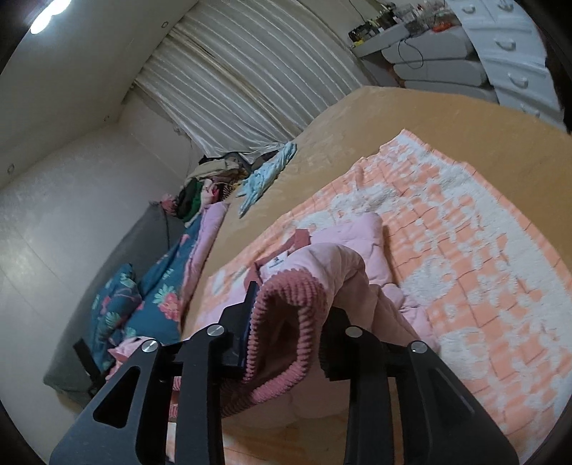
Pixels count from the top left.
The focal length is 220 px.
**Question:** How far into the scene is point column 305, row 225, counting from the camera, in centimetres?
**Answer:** 63.1 centimetres

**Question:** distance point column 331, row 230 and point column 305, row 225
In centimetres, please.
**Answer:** 14.9 centimetres

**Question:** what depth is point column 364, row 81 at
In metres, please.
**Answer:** 2.062 metres

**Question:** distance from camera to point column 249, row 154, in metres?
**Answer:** 2.648 metres

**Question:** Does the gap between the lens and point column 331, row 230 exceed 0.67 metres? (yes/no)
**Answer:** No

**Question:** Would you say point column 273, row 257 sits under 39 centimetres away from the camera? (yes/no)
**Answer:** No

